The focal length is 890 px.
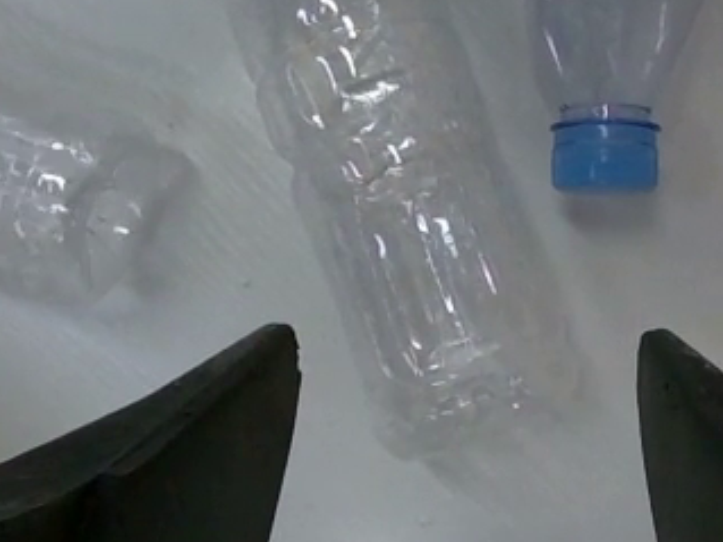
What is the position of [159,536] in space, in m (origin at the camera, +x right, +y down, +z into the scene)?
(-0.020, 0.027, 0.096)

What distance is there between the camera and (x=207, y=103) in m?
0.309

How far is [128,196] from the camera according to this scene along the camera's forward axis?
313mm

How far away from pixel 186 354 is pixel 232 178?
0.061 meters

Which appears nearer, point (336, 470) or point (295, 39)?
point (295, 39)

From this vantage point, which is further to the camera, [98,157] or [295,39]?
[98,157]

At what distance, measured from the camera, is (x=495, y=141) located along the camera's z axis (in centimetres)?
29.7

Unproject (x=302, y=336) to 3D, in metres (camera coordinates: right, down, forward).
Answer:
(-0.019, 0.022, 0.307)

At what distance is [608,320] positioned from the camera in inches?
11.57

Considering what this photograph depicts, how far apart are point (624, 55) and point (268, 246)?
0.435ft

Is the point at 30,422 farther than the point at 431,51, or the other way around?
the point at 30,422

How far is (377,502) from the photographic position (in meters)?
0.305

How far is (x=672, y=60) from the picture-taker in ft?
0.850

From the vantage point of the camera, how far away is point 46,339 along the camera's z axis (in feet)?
1.043

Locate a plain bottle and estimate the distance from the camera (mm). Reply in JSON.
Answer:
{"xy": [390, 218], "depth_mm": 288}

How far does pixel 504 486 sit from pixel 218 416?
206 mm

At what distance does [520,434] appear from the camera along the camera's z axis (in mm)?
299
